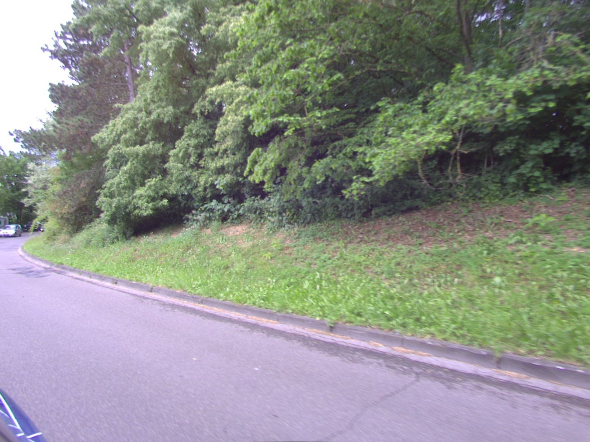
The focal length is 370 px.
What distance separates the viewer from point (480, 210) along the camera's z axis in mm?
7882

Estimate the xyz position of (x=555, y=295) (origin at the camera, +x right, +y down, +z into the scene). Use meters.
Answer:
(3.29, 0.91, 4.65)

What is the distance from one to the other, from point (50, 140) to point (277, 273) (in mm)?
16090

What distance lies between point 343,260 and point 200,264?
4274mm

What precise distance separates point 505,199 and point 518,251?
2.38m

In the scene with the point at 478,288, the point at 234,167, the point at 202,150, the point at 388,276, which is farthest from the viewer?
the point at 202,150

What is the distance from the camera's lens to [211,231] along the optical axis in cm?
1263

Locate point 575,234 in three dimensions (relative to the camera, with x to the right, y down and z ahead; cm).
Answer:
(441, 21, 577)

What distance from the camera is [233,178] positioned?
12291mm

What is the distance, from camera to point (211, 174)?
41.8 ft

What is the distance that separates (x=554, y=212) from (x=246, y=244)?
23.4ft

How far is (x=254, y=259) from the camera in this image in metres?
8.91

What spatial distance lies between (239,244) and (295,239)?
1.92m

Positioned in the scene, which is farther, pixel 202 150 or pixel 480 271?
pixel 202 150

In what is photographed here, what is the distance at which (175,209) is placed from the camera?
46.6 ft

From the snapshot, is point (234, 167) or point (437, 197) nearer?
point (437, 197)

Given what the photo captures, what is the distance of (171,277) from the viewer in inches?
378

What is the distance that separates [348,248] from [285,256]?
151 cm

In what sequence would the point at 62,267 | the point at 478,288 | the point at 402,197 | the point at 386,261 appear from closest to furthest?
1. the point at 478,288
2. the point at 386,261
3. the point at 402,197
4. the point at 62,267

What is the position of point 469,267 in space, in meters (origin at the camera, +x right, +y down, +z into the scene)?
(2.70, 0.71, 5.69)

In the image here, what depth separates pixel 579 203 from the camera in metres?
6.81

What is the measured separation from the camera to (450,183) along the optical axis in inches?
343

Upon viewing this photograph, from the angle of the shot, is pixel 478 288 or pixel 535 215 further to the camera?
pixel 535 215
